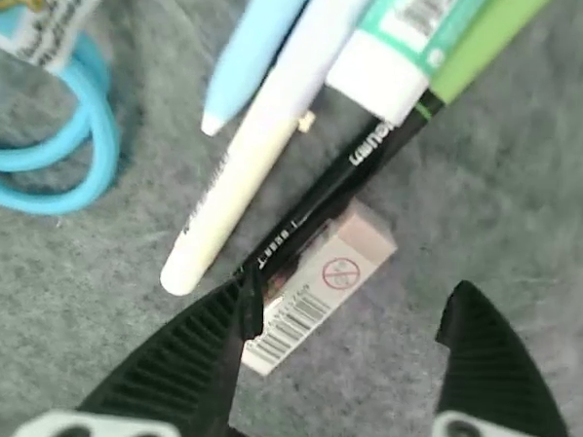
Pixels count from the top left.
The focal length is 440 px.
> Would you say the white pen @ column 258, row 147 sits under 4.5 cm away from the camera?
no
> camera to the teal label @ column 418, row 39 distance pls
Roughly 8.6 cm from the viewpoint.
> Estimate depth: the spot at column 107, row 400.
7.9 cm or so.
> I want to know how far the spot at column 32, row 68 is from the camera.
It's about 11.2 cm away.
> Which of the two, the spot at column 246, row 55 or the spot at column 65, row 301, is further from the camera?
The spot at column 65, row 301 lies farther out.
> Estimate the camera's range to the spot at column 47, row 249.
Its depth is about 13.6 cm.
